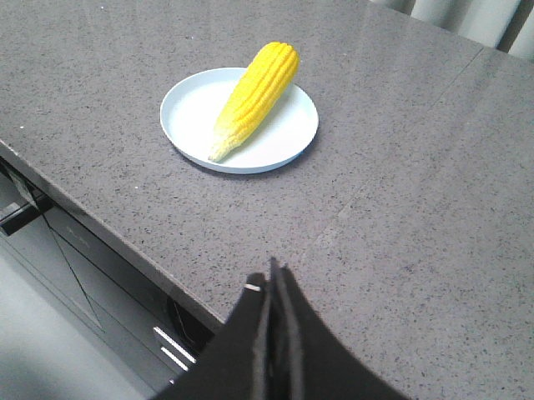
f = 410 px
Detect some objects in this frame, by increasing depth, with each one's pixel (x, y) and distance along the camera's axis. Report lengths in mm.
1. yellow corn cob: [273, 68], 473 mm
2. white plate: [189, 111], 499 mm

